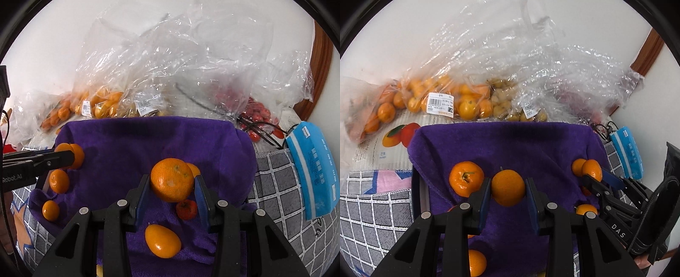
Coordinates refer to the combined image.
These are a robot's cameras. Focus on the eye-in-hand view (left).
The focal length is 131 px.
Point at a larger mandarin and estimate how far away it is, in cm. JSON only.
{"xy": [171, 180], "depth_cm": 10.4}
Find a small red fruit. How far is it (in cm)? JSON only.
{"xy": [186, 209], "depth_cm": 12.6}
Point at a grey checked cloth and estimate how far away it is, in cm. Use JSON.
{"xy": [275, 187], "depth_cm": 14.1}
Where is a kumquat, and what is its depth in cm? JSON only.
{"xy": [162, 241], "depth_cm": 10.1}
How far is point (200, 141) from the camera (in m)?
0.181
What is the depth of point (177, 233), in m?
0.121
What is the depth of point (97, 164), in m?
0.185
